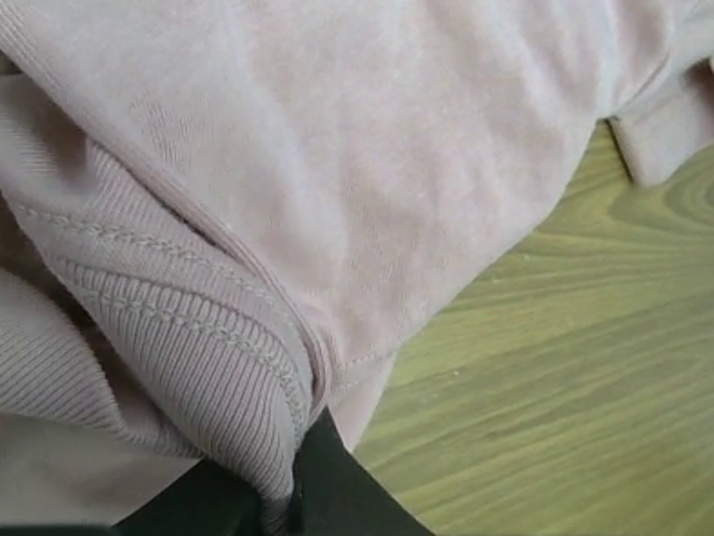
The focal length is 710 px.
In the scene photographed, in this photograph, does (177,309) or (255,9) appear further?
(255,9)

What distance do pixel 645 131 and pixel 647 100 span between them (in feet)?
0.036

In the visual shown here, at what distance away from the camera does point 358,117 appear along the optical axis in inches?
6.21

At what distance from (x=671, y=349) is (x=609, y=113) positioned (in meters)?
0.147

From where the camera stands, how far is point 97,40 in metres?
0.114

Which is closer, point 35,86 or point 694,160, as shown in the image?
point 35,86

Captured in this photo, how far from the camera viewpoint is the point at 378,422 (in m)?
0.218

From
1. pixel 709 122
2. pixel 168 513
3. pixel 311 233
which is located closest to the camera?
pixel 168 513

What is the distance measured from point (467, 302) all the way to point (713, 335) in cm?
15.9

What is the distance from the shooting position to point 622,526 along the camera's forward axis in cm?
30.8

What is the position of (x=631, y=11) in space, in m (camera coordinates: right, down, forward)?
(0.074, -0.069, 0.200)

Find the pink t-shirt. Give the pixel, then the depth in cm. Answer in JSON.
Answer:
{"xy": [280, 144], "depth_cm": 14.1}

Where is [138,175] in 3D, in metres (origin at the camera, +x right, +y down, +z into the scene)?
(-0.035, -0.015, 0.112)

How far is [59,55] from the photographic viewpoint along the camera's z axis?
0.109 m

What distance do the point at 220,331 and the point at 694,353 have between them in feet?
0.915

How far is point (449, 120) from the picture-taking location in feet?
0.568

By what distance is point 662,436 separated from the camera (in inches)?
12.48

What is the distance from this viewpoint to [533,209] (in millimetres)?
192
